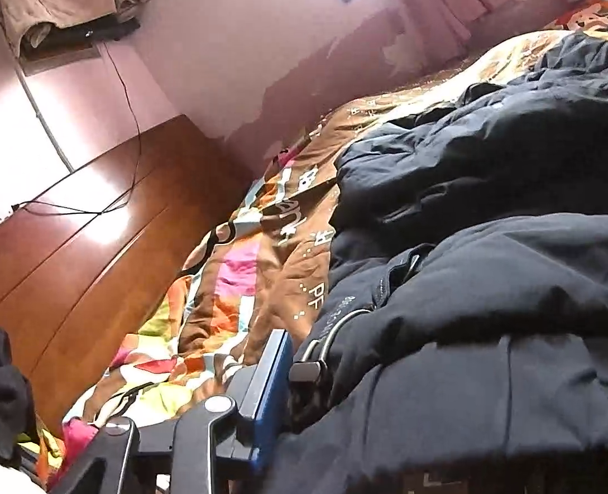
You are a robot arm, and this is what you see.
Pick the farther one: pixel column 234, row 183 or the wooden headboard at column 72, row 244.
pixel column 234, row 183
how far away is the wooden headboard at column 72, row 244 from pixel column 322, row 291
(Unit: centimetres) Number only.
75.8
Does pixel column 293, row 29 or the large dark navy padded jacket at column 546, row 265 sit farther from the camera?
pixel column 293, row 29
